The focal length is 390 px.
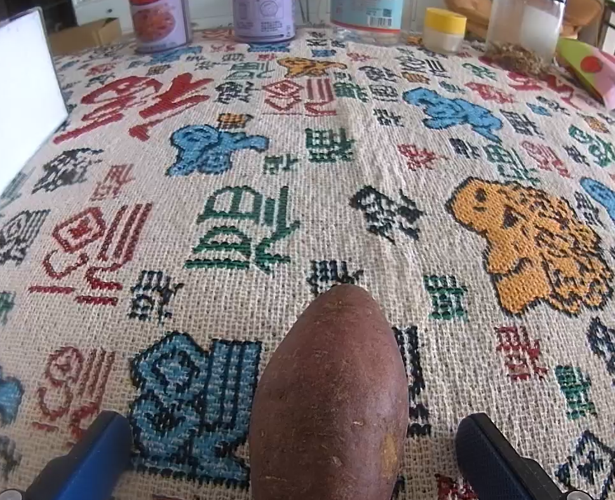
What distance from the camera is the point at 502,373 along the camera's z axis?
0.120 m

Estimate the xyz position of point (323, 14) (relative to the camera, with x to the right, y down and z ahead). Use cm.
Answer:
(11.6, -155.9, 225.3)

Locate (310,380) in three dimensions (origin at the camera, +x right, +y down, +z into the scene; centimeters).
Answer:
(0.1, 2.8, 8.1)

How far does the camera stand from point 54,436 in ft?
0.322

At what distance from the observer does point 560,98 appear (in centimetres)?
32.9

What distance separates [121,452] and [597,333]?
184mm

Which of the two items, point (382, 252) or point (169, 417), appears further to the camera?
point (382, 252)

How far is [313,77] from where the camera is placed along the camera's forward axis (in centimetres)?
29.2

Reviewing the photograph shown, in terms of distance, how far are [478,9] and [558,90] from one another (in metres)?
1.701

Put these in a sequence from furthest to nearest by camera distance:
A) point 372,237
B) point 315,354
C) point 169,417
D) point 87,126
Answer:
point 87,126 → point 372,237 → point 169,417 → point 315,354

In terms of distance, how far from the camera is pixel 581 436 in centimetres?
10.1

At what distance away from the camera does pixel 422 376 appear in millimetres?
119

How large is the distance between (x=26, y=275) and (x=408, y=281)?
0.168 m

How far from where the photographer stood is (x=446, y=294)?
0.144 meters

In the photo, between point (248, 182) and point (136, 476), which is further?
point (248, 182)

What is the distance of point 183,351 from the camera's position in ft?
0.408

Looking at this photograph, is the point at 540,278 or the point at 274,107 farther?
the point at 274,107

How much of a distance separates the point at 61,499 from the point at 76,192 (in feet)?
0.577

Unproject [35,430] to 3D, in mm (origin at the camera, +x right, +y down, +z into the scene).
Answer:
(-92, 58, 99)

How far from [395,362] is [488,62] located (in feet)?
1.366

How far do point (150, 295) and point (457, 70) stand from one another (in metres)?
0.343

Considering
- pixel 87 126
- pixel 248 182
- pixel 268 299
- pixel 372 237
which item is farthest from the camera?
pixel 87 126

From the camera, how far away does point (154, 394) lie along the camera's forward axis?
0.113 metres
